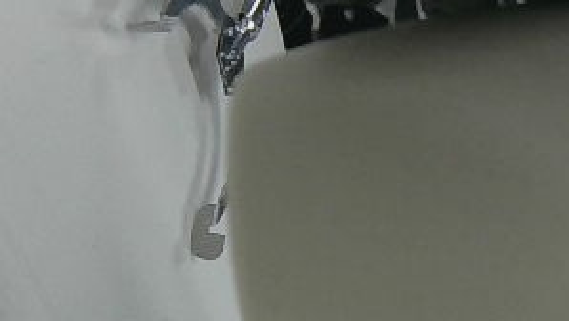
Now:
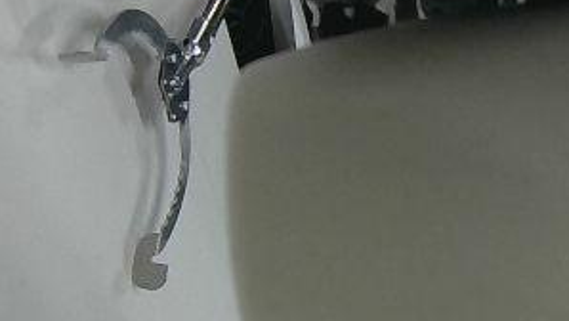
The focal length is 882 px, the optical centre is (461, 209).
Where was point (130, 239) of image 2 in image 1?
[189, 209]
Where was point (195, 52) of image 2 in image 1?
[250, 26]
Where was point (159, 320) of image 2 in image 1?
[214, 290]
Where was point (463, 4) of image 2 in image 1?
moved
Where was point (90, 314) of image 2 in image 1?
[153, 280]
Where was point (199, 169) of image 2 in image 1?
hidden
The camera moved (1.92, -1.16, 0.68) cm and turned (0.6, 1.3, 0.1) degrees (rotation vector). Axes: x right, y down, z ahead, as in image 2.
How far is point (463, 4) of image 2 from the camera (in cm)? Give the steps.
Same point in image 1: it moved, so can't triangulate
Depth ≈ 12.8 cm
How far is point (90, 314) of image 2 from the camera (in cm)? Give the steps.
Same point in image 1: (153, 280)
Lens distortion: small
Corrected for the turn = (153, 280) rotated by (-0.6, -1.3, -0.1) degrees = (130, 290)
Shift in x = 130 - 90 = 40 px
Pixels from centre = 130 - 461 = -331 px
Depth = (focal length * move right - pixels from centre * move ahead) / shift = (882 * 1.92 - (-331) * 0.68) / 40 = (1693.44 - (-225.08)) / 40 = 1918.52 / 40 = 48.0 cm
